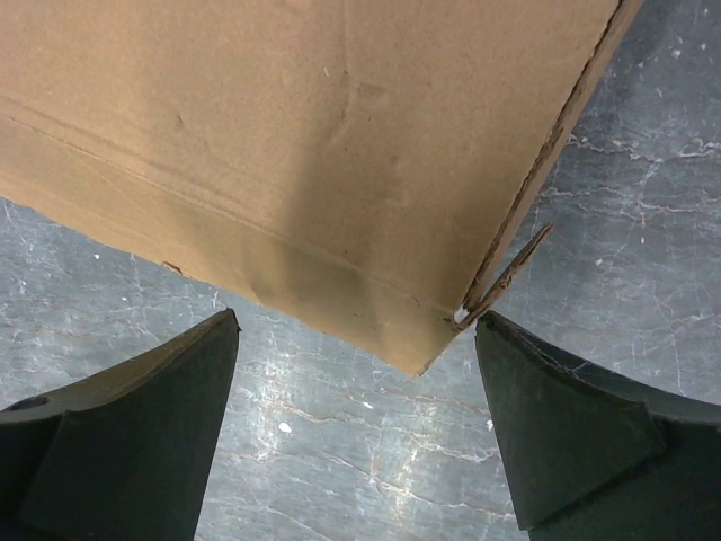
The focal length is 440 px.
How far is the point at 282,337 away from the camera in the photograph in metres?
0.220

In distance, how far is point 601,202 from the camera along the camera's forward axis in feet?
0.509

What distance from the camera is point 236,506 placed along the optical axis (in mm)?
291

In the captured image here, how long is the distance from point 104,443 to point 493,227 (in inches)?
3.58

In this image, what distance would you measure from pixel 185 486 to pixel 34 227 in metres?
0.199

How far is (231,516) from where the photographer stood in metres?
0.297

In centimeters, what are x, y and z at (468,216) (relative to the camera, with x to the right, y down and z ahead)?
(2.6, -1.3, 10.7)

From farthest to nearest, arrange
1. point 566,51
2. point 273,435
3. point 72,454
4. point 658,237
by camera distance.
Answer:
1. point 273,435
2. point 658,237
3. point 566,51
4. point 72,454

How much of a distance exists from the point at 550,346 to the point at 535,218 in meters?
0.069

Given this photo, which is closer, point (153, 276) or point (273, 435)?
point (153, 276)

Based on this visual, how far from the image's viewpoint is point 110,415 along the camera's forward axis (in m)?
0.074

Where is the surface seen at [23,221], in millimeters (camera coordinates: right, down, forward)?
(-181, -27, 233)

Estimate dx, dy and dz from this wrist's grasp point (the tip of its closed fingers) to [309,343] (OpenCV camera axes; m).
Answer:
(-0.023, 0.018, 0.067)

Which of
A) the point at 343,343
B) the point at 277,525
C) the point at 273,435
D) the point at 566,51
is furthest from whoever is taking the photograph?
the point at 277,525

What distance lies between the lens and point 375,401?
221 mm

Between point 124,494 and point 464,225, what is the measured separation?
90 millimetres

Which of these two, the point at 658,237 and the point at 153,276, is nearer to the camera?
the point at 658,237

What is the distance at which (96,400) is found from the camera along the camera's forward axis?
0.076 meters

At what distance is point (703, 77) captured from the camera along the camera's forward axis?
0.133 m

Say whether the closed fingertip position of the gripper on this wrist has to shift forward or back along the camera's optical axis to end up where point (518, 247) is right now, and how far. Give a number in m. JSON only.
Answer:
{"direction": "forward", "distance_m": 0.020}

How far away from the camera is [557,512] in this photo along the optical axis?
0.297 ft

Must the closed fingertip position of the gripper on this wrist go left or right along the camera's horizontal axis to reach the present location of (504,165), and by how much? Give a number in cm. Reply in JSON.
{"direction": "right", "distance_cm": 3.4}

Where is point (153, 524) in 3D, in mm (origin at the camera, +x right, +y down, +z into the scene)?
(-43, 52, 90)

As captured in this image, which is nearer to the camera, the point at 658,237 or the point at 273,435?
the point at 658,237

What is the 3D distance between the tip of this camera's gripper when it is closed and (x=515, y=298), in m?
0.071

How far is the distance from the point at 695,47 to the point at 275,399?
0.228 metres

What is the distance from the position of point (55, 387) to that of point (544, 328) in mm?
303
